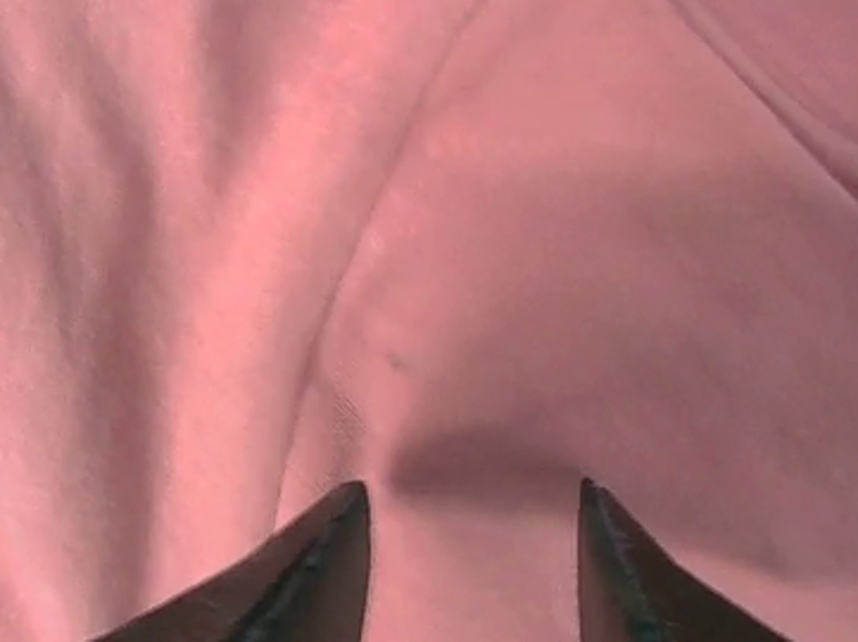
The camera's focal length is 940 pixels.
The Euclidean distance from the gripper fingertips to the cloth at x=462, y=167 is 5.3 centimetres.
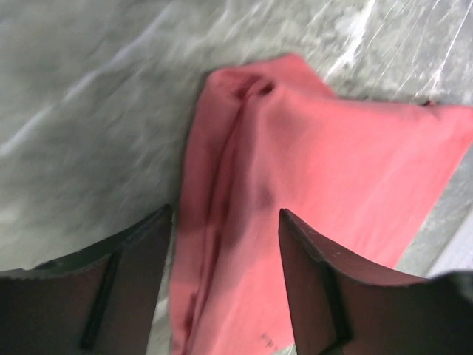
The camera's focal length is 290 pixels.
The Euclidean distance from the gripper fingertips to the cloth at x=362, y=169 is 10.2 centimetres.
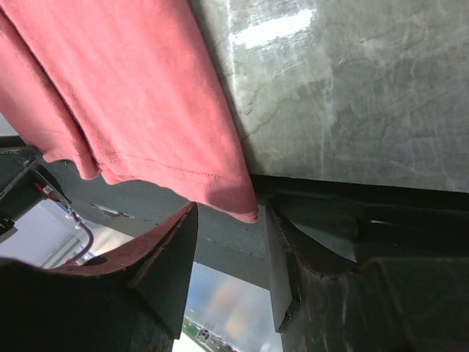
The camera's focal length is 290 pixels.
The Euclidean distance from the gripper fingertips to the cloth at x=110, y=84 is 8.8 centimetres.
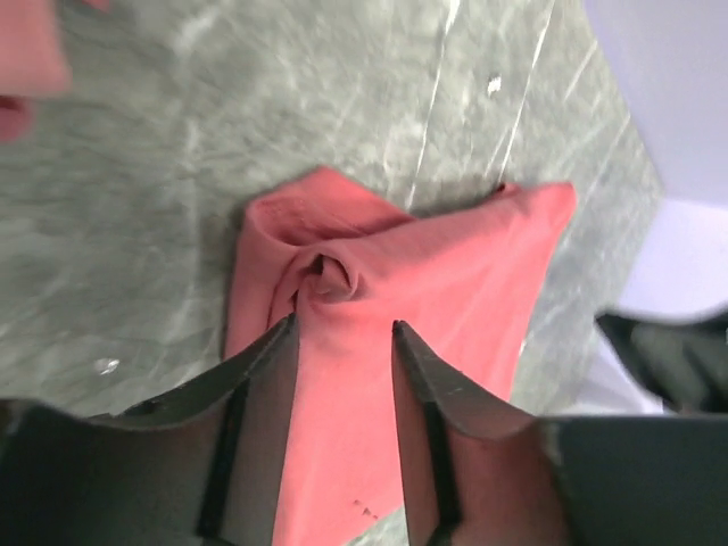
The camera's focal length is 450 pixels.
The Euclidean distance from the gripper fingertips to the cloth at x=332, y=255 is 3.2 centimetres.
